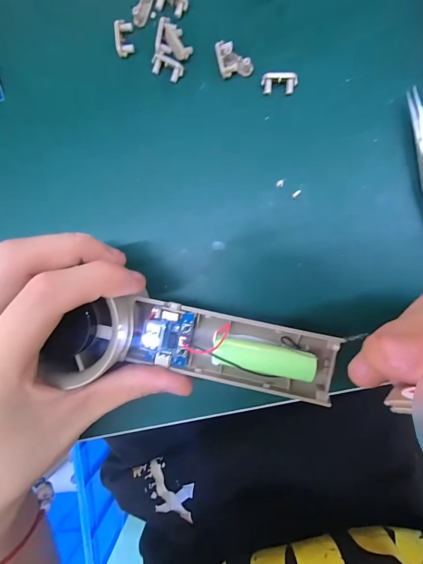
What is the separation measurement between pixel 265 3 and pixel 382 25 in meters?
0.066

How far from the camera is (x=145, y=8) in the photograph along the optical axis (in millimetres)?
182

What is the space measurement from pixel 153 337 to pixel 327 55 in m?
0.182

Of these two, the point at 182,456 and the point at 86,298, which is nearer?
the point at 86,298

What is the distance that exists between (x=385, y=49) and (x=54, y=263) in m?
0.206

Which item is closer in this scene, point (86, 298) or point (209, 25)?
point (86, 298)

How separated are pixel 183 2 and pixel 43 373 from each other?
21.2 cm

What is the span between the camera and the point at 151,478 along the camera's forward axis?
32.9 cm

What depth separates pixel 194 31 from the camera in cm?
18.2

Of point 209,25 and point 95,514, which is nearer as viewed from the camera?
point 209,25

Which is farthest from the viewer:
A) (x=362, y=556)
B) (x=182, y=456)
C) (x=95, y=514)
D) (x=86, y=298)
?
(x=95, y=514)

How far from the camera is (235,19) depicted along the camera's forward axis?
0.592 feet

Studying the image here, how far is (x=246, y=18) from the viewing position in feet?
0.589

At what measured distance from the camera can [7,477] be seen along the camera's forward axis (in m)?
0.145

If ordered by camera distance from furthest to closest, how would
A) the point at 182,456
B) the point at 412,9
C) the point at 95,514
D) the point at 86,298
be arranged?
the point at 95,514 > the point at 182,456 > the point at 412,9 > the point at 86,298

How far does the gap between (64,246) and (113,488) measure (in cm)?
33.5

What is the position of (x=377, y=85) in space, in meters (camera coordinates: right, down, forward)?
(0.093, -0.110, 0.175)

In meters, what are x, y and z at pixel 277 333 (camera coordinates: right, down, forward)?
(0.033, 0.026, 0.157)

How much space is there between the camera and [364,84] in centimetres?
17.6

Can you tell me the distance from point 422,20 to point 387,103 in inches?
1.70

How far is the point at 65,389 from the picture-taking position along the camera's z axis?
143 millimetres

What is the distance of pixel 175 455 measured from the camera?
32.7 cm

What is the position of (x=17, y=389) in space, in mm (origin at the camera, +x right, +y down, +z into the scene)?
(-76, 42, 123)
